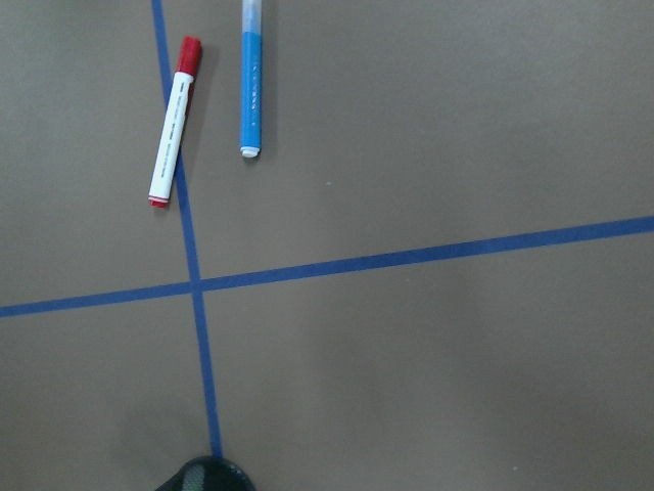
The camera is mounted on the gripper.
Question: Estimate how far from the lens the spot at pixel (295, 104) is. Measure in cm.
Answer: 36.8cm

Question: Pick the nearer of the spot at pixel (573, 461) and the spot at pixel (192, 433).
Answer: The spot at pixel (573, 461)

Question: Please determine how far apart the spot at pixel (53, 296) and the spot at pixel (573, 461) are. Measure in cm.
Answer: 44.6cm

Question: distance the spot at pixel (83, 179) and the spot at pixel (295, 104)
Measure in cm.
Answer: 21.6cm

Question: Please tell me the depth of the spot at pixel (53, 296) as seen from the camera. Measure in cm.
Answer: 44.0cm

